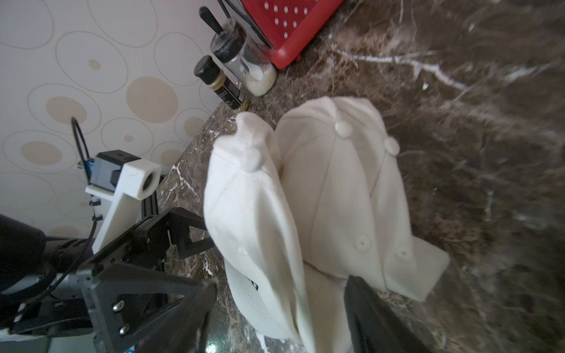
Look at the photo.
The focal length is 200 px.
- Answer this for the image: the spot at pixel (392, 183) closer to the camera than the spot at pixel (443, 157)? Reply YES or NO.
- YES
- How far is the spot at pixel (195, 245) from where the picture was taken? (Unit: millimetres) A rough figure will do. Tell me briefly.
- Roughly 273mm from the viewpoint.
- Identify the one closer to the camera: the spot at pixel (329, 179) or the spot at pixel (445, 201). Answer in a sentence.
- That's the spot at pixel (329, 179).
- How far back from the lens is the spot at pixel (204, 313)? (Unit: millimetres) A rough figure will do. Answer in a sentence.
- Its depth is about 81mm.
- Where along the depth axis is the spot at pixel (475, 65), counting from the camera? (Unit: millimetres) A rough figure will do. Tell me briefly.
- About 199mm from the camera.
